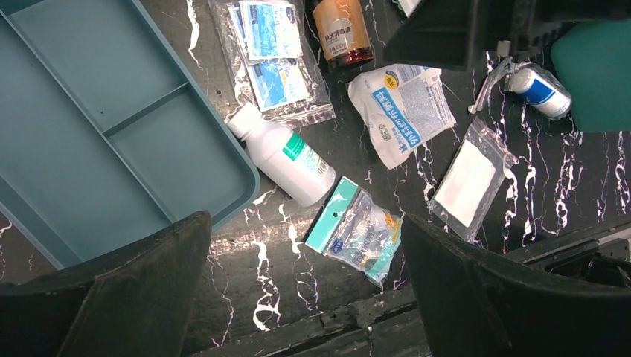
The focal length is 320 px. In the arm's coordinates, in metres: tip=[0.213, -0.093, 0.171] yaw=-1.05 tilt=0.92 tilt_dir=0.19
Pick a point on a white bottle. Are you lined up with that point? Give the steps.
White bottle: pixel (283, 156)
Spot straight below the gripper: (245, 198)
Offset right in the picture ≈ 0.027 m
Offset up in the picture ≈ 0.035 m
Picture right, in the arm's axes = (cos(yaw), sin(yaw)) = (cos(-1.05), sin(-1.05)) = (0.498, -0.867)
Picture up, in the arm's axes = (-sin(yaw), cos(yaw)) = (0.867, 0.498)
Move = offset right × picture right + offset up × picture up = 0.027 × (0.498, -0.867) + 0.035 × (0.867, 0.498) = (0.044, -0.006) m
New position = tip + move = (0.213, -0.093) + (0.044, -0.006) = (0.257, -0.099) m
Length of the move = √(0.044² + (-0.006)²) = 0.044 m
Lined up (within 0.02 m)? 0.044 ≥ 0.02, so no
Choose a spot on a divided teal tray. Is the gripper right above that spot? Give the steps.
Divided teal tray: pixel (123, 158)
Spot straight below the gripper: (245, 198)
Offset right in the picture ≈ -0.093 m
Offset up in the picture ≈ 0.034 m
Picture right, in the arm's axes = (cos(yaw), sin(yaw)) = (cos(-1.05), sin(-1.05)) = (0.498, -0.867)
Picture up, in the arm's axes = (-sin(yaw), cos(yaw)) = (0.867, 0.498)
Move = offset right × picture right + offset up × picture up = -0.093 × (0.498, -0.867) + 0.034 × (0.867, 0.498) = (-0.017, 0.098) m
New position = tip + move = (0.213, -0.093) + (-0.017, 0.098) = (0.196, 0.005) m
Length of the move = √((-0.017)² + 0.098²) = 0.099 m
Lined up (within 0.02 m)? 0.099 ≥ 0.02, so no
